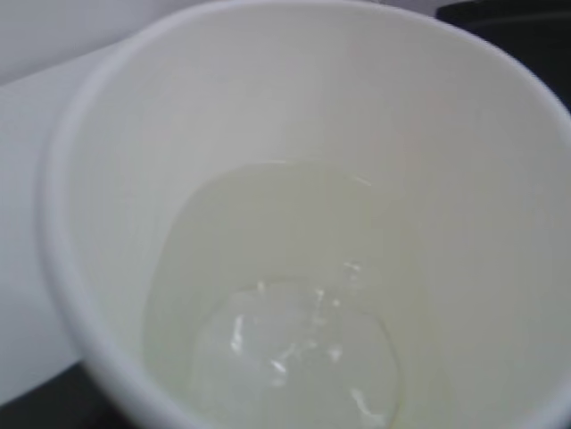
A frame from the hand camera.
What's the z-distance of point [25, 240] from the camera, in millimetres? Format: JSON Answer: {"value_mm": 259}
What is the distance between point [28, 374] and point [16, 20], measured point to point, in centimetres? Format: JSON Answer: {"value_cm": 30.6}
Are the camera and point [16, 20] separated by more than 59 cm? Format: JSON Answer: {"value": false}
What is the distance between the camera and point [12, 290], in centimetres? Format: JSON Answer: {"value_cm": 23.3}
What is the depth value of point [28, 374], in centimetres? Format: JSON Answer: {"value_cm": 20.2}
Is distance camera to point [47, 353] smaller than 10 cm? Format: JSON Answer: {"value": false}
